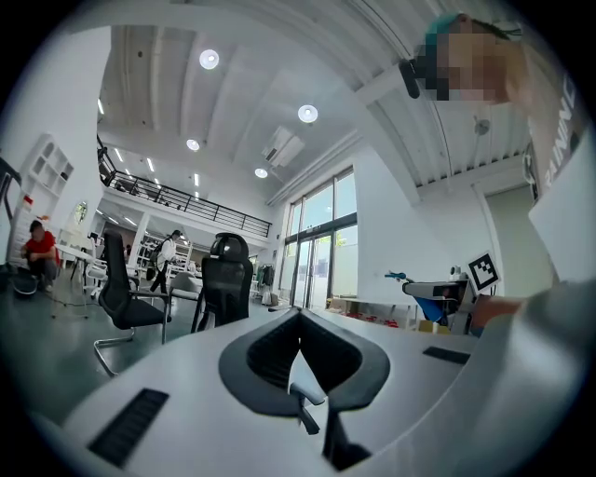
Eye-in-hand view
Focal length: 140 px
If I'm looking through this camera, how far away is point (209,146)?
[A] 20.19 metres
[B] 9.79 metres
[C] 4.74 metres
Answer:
C
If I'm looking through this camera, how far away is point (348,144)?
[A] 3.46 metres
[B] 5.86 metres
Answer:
A
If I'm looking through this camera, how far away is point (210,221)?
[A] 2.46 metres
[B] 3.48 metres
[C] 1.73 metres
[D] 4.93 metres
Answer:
D
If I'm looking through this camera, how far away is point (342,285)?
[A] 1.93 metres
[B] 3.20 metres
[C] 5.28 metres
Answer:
B
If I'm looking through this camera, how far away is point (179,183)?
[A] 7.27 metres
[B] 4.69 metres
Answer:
B
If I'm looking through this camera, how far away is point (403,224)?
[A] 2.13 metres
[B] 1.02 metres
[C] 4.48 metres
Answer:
A
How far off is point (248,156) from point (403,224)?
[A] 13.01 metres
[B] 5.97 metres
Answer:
B
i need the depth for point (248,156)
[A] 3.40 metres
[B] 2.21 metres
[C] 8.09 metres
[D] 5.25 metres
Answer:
D
